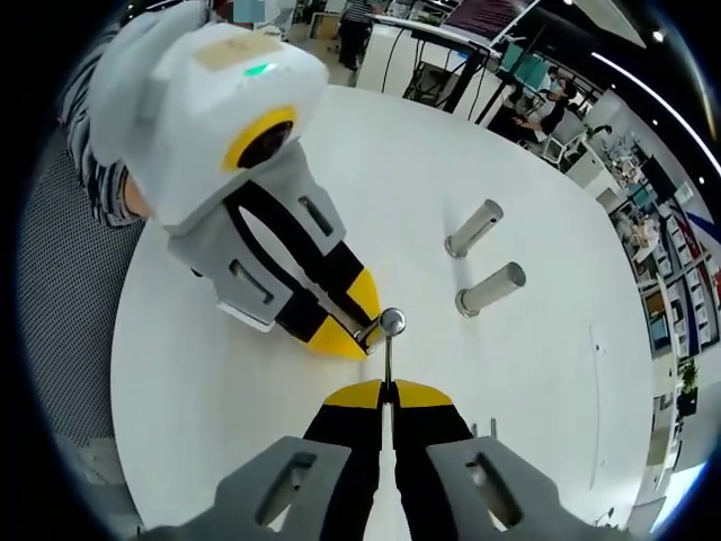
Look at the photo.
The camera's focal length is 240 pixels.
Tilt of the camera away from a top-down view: 29°
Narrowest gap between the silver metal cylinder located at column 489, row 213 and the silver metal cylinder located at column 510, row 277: 1.3 inches
